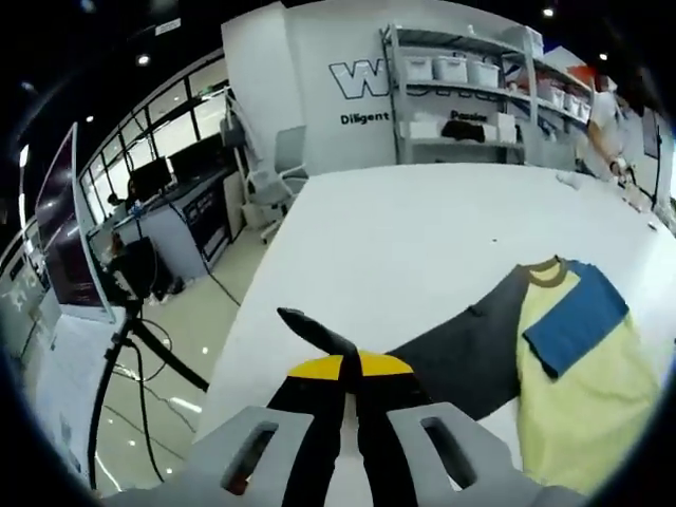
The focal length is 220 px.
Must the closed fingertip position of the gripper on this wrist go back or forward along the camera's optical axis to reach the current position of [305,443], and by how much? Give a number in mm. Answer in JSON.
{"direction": "back", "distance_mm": 78}

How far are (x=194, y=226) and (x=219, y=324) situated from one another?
33.07 inches

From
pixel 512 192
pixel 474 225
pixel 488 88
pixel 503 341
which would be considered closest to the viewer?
pixel 503 341

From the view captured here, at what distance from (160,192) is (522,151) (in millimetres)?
4100

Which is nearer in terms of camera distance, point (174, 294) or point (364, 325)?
point (364, 325)

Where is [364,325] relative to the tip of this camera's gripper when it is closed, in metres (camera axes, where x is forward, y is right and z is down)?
(0.159, 0.031, 0.045)

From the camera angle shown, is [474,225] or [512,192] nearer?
[474,225]

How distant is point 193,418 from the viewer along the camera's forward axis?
2.483 feet

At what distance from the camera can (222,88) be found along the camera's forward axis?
2160 millimetres

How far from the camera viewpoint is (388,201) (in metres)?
0.58

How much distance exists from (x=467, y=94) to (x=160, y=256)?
3661mm

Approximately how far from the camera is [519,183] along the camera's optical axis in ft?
1.99

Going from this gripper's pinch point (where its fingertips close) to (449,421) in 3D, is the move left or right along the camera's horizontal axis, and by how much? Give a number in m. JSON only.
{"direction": "right", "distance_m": 0.035}

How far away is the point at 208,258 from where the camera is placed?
173.3 cm

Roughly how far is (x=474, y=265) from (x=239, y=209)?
2.31 meters

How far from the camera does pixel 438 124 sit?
174.8 centimetres

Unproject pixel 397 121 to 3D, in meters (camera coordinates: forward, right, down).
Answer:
(2.022, 0.576, -1.386)

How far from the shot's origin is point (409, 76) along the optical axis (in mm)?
1409

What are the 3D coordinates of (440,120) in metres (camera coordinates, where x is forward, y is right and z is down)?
(1.751, 0.953, -1.289)

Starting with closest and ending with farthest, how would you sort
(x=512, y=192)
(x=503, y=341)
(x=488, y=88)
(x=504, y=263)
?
(x=503, y=341), (x=504, y=263), (x=512, y=192), (x=488, y=88)

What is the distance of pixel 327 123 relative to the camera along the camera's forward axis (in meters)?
2.15

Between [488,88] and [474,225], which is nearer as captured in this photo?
[474,225]

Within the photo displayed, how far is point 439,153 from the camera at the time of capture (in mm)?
2165

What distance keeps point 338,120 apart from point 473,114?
163.3 centimetres

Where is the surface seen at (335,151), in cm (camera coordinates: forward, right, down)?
(232.5, -8.5, -113.9)

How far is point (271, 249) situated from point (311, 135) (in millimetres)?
2186

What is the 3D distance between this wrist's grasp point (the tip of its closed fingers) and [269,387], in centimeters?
17.1
